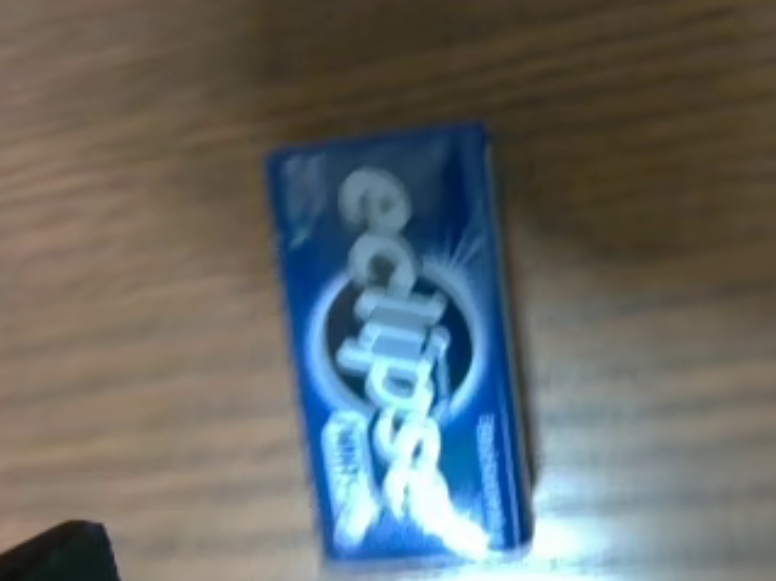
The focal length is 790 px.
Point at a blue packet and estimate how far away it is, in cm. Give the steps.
Location: (380, 198)
Endpoints: (375, 134), (428, 558)
Apparent span = √((428 - 375)² + (558 - 134)²) = 427 px
Real span ≈ 7.5 cm
Distance from the camera = focal length · real span / apparent span = 790 · 7.5 / 427 = 13.9 cm
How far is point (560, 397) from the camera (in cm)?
15.9
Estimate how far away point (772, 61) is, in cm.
14.7
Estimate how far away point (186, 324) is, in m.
0.16
